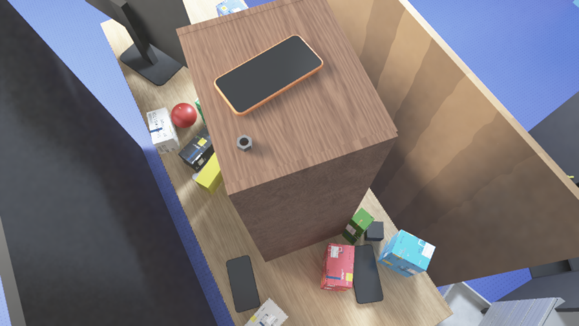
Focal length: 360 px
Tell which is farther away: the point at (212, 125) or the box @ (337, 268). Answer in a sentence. Comparing how far the point at (212, 125) and the box @ (337, 268) are from the camera, the farther is the box @ (337, 268).
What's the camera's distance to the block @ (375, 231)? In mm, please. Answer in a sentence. The depth of the block @ (375, 231) is 1031 millimeters.
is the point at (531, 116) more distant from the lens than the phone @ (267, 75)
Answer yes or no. Yes.
